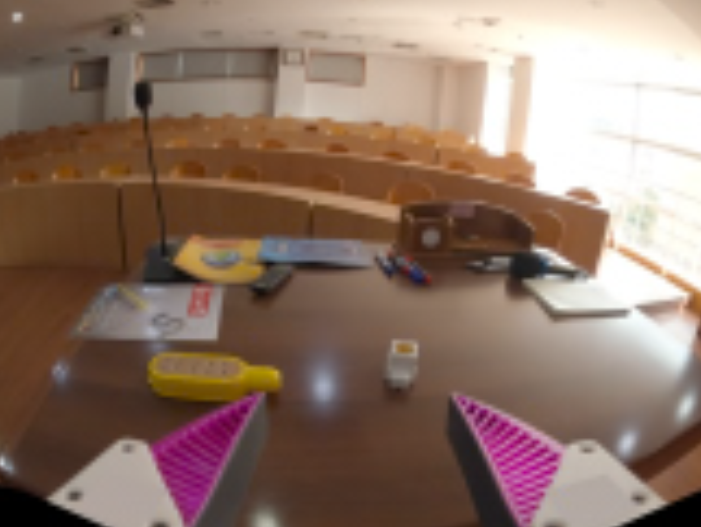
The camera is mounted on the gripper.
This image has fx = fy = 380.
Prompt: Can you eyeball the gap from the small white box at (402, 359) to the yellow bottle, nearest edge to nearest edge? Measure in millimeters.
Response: About 151 millimeters.

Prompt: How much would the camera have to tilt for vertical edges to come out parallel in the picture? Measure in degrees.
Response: About 21°.

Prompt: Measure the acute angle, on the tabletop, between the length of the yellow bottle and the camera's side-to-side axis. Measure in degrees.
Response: About 7°.

